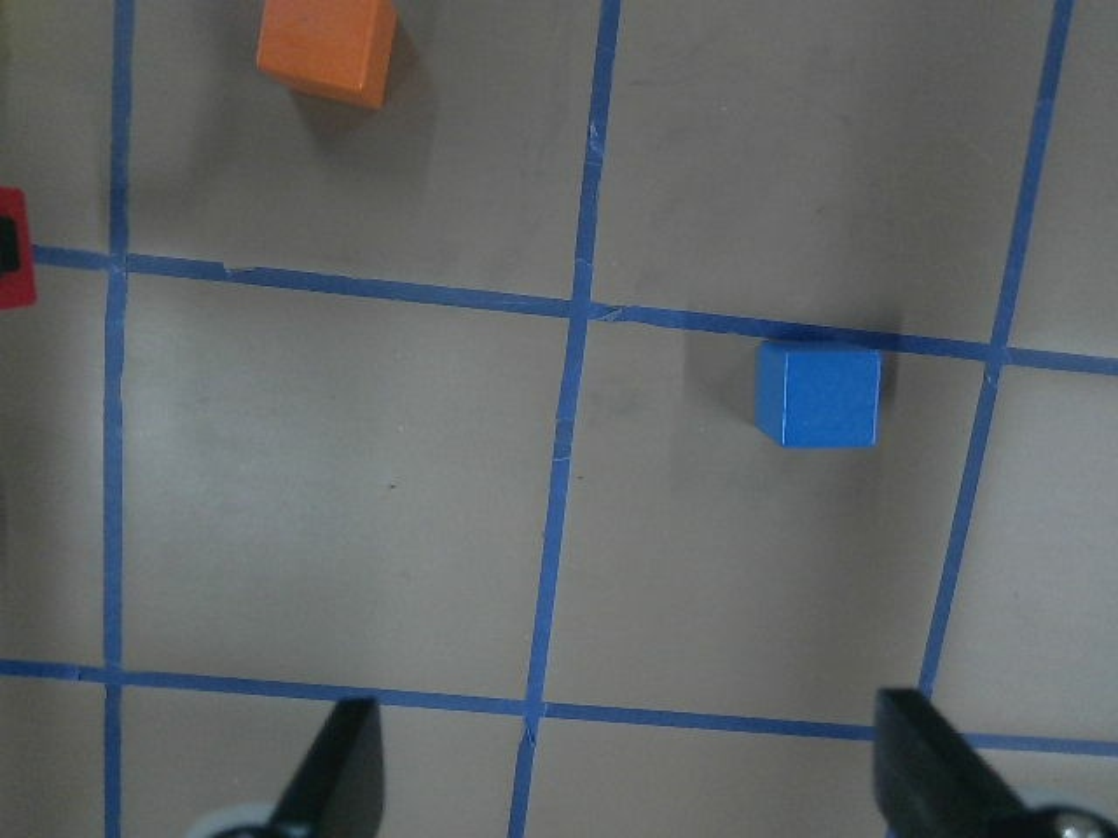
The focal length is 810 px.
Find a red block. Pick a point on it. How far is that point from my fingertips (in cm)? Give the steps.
Where the fingertips would meet: at (622, 711), depth ≈ 16.0 cm
Red block: at (18, 262), depth ≈ 35.1 cm
Ahead = object depth - fingertip depth = 35.1 - 16.0 = 19.1 cm
Right of the fingertips ≈ -24.8 cm
Down from the fingertips ≈ -12.6 cm
Total distance = sqrt(ahead^2 + right^2 + down^2) = sqrt(19.1^2 + (-24.8)^2 + (-12.6)^2) = 33.7 cm
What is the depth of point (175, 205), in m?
0.423
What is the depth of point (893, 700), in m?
0.138
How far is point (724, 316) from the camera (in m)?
0.446
